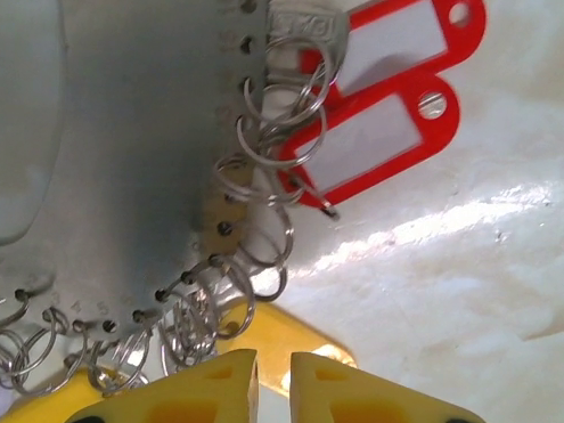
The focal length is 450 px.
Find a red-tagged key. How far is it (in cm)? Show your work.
Position in the image: (427, 25)
Opposite edges: (346, 53), (484, 8)
Apparent size = √((484 - 346)² + (53 - 8)²) = 145 px
Real size ≈ 3.7 cm
Depth = focal length × real size / apparent size = 450 × 3.7 / 145 = 11.5 cm
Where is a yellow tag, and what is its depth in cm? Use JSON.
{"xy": [275, 333], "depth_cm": 13.7}
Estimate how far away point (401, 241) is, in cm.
13.3
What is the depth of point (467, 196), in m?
0.130
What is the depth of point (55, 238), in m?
0.128
